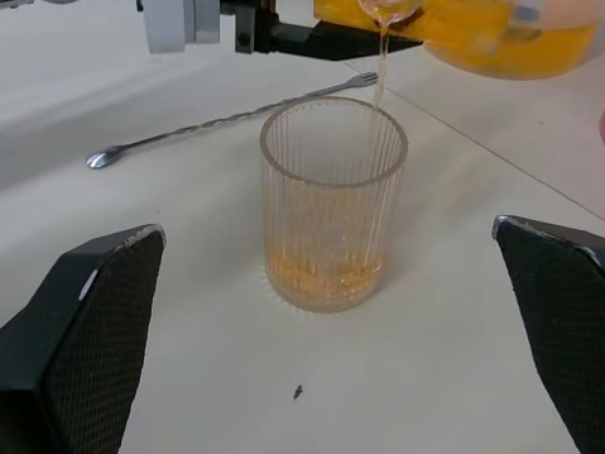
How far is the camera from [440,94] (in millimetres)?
421

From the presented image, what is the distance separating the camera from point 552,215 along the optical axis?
0.326m

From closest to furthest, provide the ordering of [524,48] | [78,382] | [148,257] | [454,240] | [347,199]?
[78,382]
[148,257]
[347,199]
[454,240]
[524,48]

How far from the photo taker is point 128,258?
8.2 centimetres

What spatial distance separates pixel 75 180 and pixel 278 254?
0.167 m

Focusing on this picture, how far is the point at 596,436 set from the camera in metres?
0.075

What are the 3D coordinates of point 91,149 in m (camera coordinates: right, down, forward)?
(-0.154, -0.056, 0.354)

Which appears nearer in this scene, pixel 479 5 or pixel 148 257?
pixel 148 257

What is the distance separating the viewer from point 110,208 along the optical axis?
315 mm

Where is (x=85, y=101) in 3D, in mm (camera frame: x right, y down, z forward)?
(-177, -102, 394)

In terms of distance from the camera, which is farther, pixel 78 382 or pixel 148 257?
pixel 148 257

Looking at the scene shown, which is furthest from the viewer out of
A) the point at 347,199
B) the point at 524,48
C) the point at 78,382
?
the point at 524,48

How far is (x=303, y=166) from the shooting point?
0.260 m

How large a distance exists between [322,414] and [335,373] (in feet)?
0.071

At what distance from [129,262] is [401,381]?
0.195m

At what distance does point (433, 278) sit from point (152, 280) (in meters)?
0.220

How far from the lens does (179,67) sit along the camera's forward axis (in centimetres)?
43.3

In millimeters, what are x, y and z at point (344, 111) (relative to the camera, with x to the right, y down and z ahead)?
(21, -57, 244)

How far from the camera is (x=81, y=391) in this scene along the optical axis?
65 mm

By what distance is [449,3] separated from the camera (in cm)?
21.5

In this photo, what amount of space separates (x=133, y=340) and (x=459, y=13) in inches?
7.94

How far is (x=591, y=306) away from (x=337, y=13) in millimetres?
193
